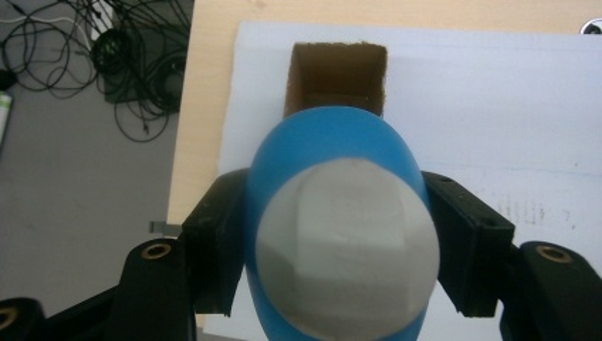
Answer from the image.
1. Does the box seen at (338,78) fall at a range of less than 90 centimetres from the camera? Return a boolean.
true
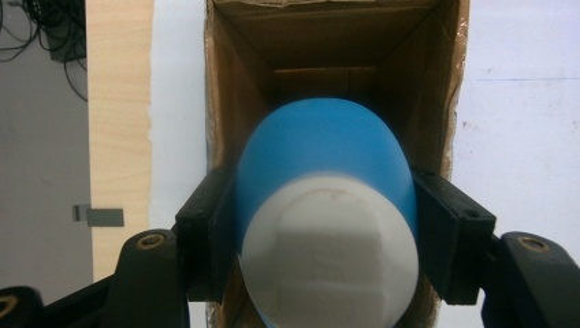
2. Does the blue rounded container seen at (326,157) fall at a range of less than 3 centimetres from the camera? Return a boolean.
false
